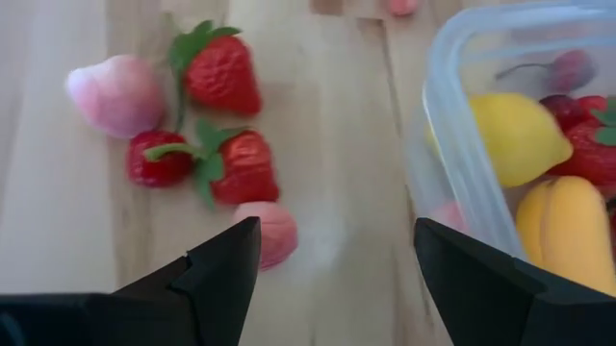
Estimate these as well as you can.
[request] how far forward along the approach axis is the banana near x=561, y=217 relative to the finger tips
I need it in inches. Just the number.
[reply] 0.7
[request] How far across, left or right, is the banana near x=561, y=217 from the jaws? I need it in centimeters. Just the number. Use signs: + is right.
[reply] 9.4
